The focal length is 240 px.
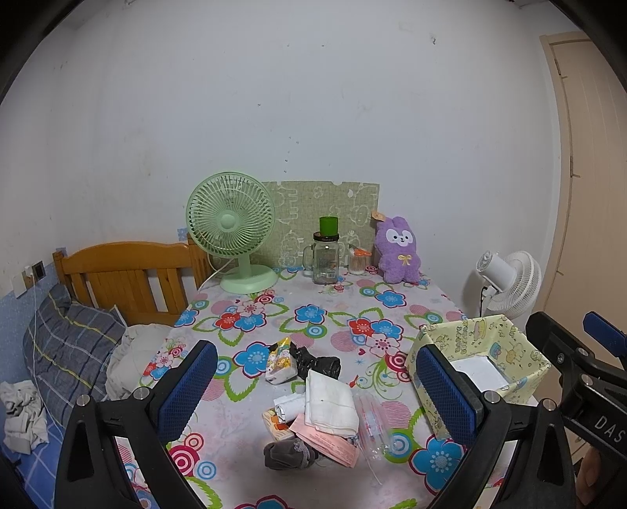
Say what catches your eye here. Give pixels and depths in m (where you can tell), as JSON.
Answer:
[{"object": "purple plush bunny", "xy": [398, 255], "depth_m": 0.686}, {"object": "printed tissue pack", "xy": [280, 362], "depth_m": 0.355}, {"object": "crumpled black bag", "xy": [318, 362], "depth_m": 0.352}, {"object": "flowered cloth", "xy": [314, 313], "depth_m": 0.552}, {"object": "folded white cloth", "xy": [331, 403], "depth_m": 0.271}, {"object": "clear plastic sleeve", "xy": [370, 425]}]

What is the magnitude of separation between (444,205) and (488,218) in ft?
0.798

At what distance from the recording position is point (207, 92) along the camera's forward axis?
0.554m

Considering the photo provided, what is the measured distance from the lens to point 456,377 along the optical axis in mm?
77

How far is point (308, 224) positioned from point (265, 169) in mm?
225

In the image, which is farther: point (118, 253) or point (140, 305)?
point (140, 305)

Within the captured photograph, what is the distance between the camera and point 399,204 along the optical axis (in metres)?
0.755

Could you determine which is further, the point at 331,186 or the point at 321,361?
the point at 331,186

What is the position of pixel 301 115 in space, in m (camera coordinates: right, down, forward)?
(-0.043, -0.483, 0.622)

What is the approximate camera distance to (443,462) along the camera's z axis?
0.678 feet

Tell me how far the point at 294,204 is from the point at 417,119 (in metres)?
0.514

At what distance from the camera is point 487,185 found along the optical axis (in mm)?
730

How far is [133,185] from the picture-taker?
64.4cm

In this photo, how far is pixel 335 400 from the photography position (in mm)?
278

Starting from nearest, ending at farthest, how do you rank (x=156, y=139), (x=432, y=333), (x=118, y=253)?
(x=432, y=333) → (x=156, y=139) → (x=118, y=253)

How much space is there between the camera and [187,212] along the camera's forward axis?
509 millimetres

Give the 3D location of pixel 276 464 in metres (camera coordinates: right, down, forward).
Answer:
(-0.044, 0.209, 0.201)

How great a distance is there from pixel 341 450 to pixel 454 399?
0.748 feet
